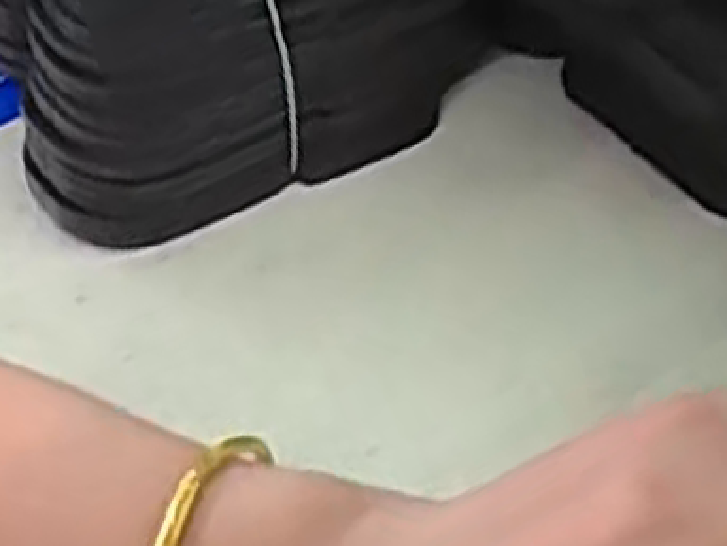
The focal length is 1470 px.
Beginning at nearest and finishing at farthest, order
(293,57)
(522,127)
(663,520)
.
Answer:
(663,520)
(293,57)
(522,127)

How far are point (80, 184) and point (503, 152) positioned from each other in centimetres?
16.2

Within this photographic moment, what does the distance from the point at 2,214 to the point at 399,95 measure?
0.497ft

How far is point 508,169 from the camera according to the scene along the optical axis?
55.1cm

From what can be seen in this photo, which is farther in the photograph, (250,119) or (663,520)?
(250,119)

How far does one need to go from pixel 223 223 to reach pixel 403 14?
0.100 meters

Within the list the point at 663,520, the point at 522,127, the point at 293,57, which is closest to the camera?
the point at 663,520

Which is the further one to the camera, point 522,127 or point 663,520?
point 522,127

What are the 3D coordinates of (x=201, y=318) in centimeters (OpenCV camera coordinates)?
(-5.5, 1.6, 50.0)

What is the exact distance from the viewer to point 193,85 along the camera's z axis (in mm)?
488

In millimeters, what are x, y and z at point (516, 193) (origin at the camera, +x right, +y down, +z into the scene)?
(54, -29, 534)

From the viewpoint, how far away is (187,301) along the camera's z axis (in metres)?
0.504

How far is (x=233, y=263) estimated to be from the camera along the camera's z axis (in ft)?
1.685

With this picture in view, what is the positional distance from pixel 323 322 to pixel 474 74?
14.3 cm

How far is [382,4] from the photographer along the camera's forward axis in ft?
1.641

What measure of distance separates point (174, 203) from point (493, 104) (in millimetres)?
141

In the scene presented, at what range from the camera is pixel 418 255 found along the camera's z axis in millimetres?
510

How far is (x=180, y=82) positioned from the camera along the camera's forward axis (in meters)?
0.486

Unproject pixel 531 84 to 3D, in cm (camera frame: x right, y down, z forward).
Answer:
(6.5, -7.4, 58.2)

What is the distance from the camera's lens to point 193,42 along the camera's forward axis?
48.5 cm

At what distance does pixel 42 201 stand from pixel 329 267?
0.356 feet

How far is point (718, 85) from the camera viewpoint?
18.47 inches

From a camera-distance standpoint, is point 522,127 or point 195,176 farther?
point 522,127
